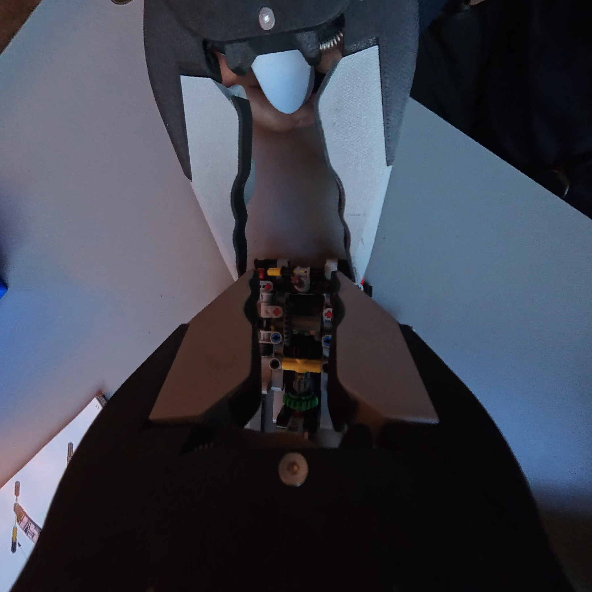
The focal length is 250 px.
Report the point-to-point distance between the mechanism located at column 298, row 320 and the surface at column 571, row 560. I need it in millimetres. Reply in plain English. -> Somewhere around 206 mm.
is the mechanism located at column 298, row 320 further away than 100 mm from cam
Yes or no? -> Yes
What's the spatial distance between the surface at column 564, row 503 and the surface at column 11, row 192 (millimetres)? Reply in plain English. -> That's roughly 491 mm.
If you stretched a string from the surface at column 482, row 57 straight to the surface at column 66, row 382, how long would it be (millimetres)? Reply in plain English. -> ~474 mm
quick check: the surface at column 264, row 263 or the surface at column 66, row 382 closer to cam? Reply in plain English. -> The surface at column 264, row 263 sits closer.
camera distance: the surface at column 564, row 503 less than the surface at column 11, row 192? Yes or no? -> Yes
Give the range difference of the surface at column 482, row 57 relative to the surface at column 465, row 278. I need it in millimetres. Reply in plain English. -> Roughly 69 mm farther from the camera.
